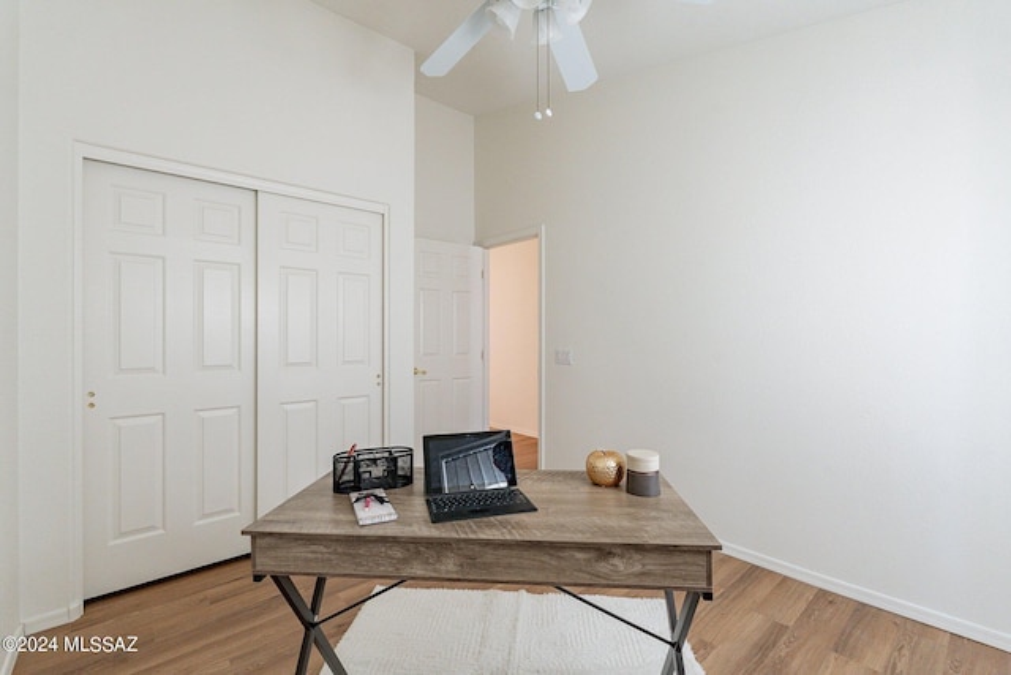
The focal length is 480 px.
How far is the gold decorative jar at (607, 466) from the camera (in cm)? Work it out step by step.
Edge pixels: (585, 468), (625, 468)
True size ≈ 13.4 cm
Apparent size = 625 − 585 = 40 px
Depth = focal length × true size ÷ apparent size = 480 × 13.4 ÷ 40 = 160.8 cm
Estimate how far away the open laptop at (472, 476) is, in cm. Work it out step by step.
Edge pixels: (426, 506), (536, 507)
True size ≈ 34.8 cm
Apparent size = √((536 − 426)² + (507 − 506)²) = 110 px
Depth = focal length × true size ÷ apparent size = 480 × 34.8 ÷ 110 = 151.9 cm
